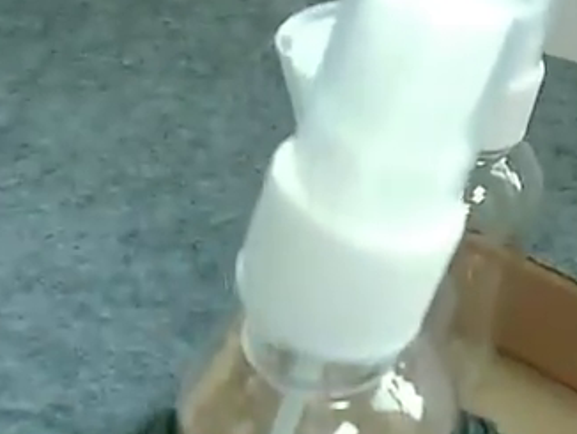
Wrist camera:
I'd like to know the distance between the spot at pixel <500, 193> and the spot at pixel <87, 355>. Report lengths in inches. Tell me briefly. Best guess: 5.8 inches.
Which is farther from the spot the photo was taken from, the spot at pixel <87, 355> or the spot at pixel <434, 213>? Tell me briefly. That's the spot at pixel <87, 355>.
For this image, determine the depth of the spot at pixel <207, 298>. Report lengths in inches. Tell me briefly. It's 11.1 inches away.
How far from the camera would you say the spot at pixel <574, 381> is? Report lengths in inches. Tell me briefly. Looks like 9.9 inches.
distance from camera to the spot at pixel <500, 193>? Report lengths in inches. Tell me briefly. It's roughly 7.6 inches from the lens.
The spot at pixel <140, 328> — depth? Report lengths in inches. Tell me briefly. Depth: 10.7 inches.
